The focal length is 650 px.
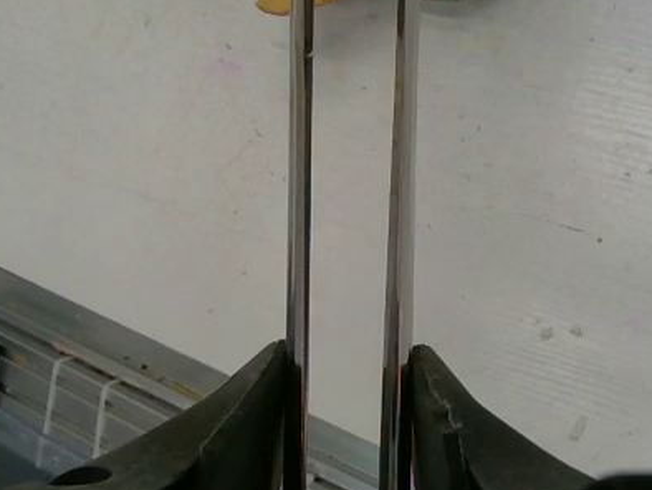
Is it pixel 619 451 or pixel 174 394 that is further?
pixel 174 394

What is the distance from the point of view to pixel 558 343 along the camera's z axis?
329 millimetres

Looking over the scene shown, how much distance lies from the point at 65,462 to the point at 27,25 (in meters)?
0.325

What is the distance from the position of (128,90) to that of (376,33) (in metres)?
0.182

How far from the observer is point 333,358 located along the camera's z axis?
0.392 metres

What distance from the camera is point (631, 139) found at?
30.9 cm

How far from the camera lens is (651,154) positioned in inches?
12.00

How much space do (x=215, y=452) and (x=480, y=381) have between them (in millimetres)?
288

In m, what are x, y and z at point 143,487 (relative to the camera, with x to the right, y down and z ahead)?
(-0.019, 0.025, 0.068)

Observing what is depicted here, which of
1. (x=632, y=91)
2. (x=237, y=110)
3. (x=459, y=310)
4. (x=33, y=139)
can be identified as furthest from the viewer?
(x=33, y=139)

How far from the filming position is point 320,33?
0.384m

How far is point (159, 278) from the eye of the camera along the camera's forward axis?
450mm

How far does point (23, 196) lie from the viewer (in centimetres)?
50.5

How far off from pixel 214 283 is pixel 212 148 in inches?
3.43

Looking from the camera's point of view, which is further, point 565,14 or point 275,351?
point 565,14

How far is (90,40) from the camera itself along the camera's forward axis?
46.5 cm

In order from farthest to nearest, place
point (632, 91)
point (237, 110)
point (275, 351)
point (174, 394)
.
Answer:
point (174, 394) → point (237, 110) → point (632, 91) → point (275, 351)

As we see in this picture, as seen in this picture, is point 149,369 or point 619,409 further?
point 149,369

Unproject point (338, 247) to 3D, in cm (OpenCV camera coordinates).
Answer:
(0.8, 0.2, 38.6)

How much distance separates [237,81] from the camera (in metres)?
0.412

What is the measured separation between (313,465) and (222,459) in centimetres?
34.3

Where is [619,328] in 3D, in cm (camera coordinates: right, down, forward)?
(14.9, 4.2, 31.5)
